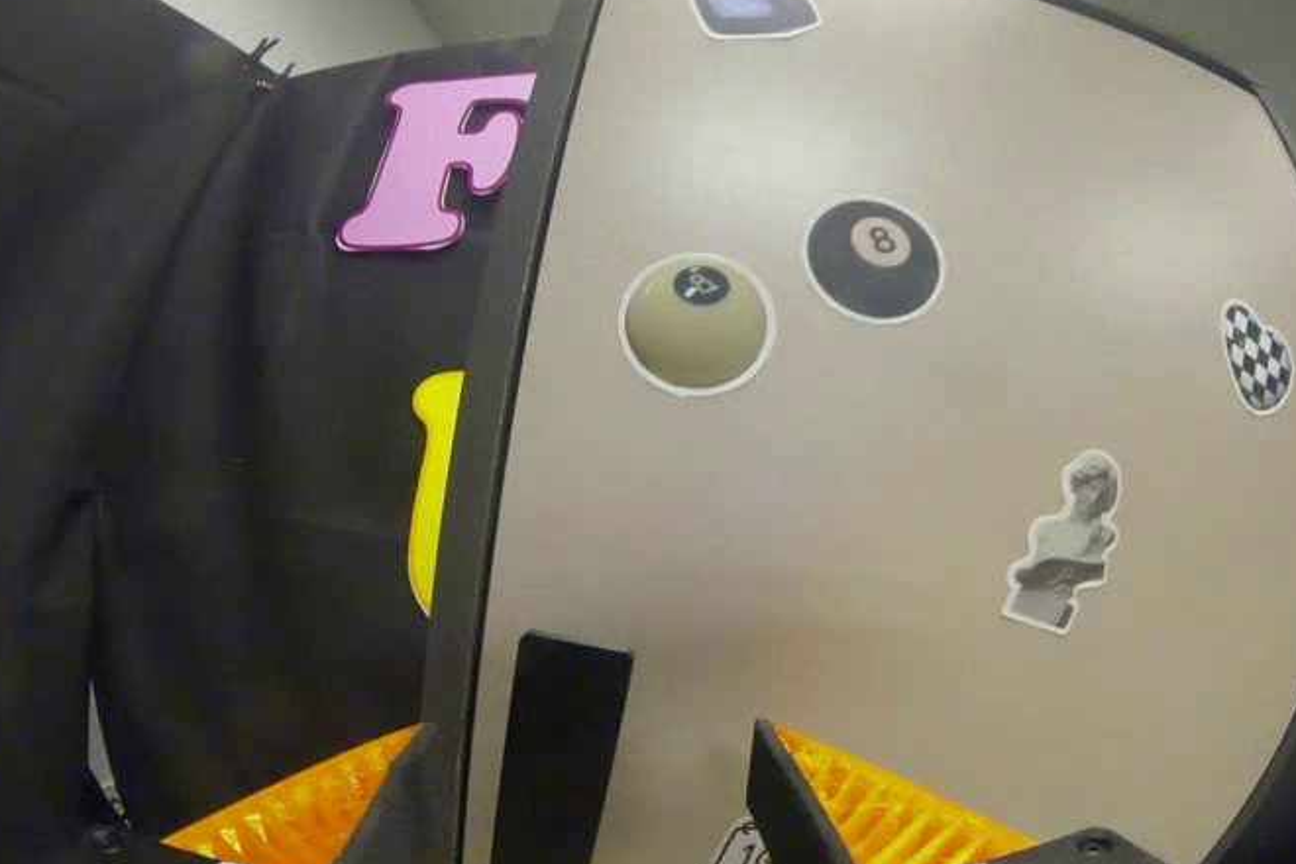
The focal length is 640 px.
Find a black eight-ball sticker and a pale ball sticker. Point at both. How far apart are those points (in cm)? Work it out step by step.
Black eight-ball sticker: pixel (874, 260), depth ≈ 17.2 cm
Pale ball sticker: pixel (698, 323), depth ≈ 18.0 cm
Difference across the image ≈ 5.9 cm
Depth difference = 18.0 - 17.2 = 0.8 cm
Total distance = sqrt(difference across the image^2 + depth difference^2) = sqrt(5.9^2 + 0.8^2) = 6.0 cm
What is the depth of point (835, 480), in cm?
17.2
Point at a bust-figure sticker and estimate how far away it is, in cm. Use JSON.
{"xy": [1067, 540], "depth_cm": 15.8}
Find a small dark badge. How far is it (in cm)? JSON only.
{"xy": [753, 8], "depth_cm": 18.4}
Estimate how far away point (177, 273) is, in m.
0.737
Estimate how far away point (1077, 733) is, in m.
0.154
